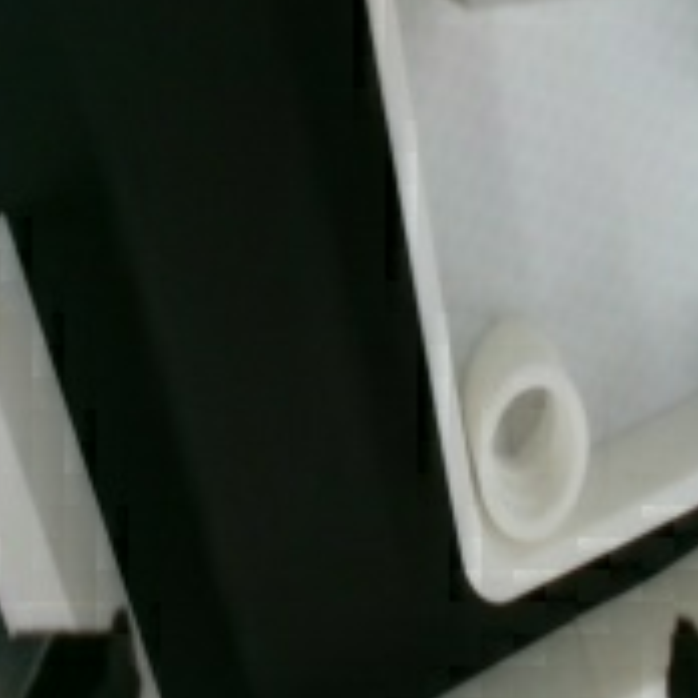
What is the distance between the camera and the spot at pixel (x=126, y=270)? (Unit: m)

0.207 meters from the camera.

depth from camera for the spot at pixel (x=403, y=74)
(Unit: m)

Roughly 0.170 meters from the viewpoint.

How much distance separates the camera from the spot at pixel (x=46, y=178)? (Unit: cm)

Its depth is about 20.1 centimeters.

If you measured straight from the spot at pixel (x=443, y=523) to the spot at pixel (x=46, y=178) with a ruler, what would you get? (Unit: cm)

Estimated: 14.6 centimeters.

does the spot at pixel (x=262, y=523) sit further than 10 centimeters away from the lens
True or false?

true

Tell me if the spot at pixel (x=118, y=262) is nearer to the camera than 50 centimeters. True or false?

true

